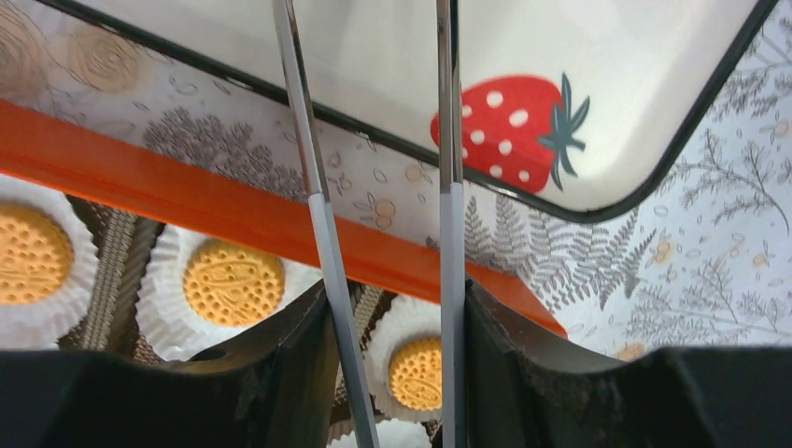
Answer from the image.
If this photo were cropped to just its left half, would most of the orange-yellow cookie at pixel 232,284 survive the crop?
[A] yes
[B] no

A

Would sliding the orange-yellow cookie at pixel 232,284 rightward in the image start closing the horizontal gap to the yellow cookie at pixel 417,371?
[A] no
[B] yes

B

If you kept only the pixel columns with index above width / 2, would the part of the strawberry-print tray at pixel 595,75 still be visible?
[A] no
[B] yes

B

